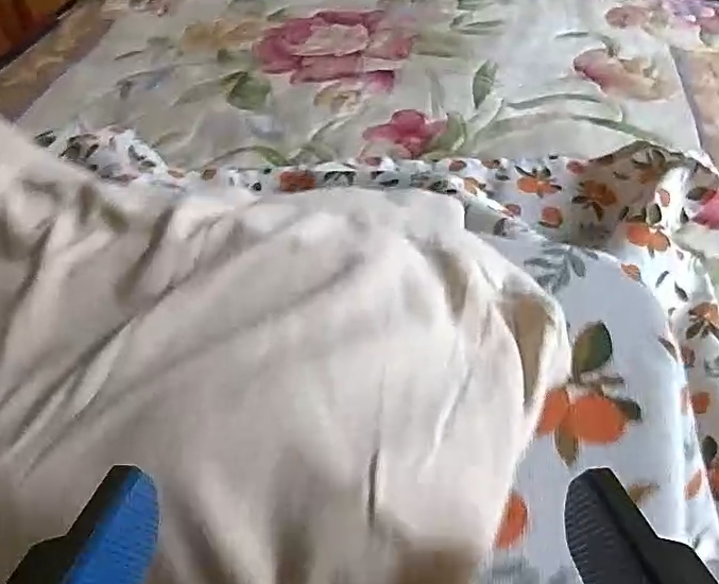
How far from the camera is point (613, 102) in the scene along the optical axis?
851 millimetres

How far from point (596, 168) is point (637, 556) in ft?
2.32

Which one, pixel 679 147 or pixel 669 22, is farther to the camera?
pixel 669 22

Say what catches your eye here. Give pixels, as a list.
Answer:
- garment [176,368]

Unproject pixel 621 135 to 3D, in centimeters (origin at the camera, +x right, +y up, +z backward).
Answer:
(34.1, 20.5, -79.1)

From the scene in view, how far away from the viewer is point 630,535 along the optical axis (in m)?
0.09

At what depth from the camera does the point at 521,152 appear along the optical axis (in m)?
0.78

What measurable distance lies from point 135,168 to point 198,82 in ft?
1.13

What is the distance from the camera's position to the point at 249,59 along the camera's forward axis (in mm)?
1009

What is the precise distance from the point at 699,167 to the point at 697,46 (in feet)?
1.40

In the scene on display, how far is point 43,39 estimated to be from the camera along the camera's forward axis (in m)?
1.11

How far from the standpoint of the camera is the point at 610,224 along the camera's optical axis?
67.1cm

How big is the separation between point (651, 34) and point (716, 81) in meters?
0.16

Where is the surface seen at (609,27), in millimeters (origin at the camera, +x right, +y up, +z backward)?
(425, 455, -1001)

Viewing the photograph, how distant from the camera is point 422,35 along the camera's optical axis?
1014mm

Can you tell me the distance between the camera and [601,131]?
0.80 metres

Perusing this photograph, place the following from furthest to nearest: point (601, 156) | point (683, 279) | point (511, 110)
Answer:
1. point (511, 110)
2. point (601, 156)
3. point (683, 279)
